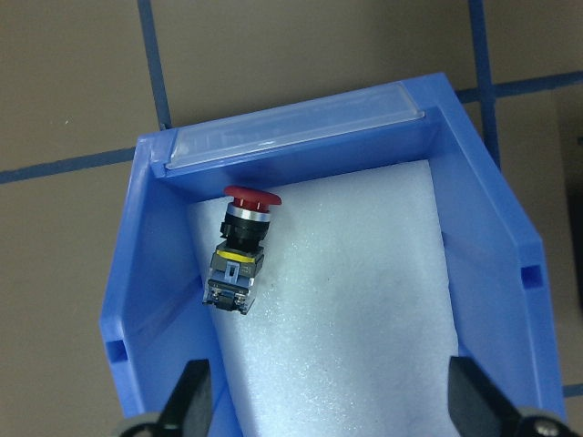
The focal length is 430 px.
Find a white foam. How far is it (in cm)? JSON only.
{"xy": [344, 341], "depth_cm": 30.1}
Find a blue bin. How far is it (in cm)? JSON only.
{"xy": [157, 325], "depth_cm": 23.3}
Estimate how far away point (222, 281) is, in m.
0.263
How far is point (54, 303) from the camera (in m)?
0.342
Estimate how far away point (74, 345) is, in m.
0.348
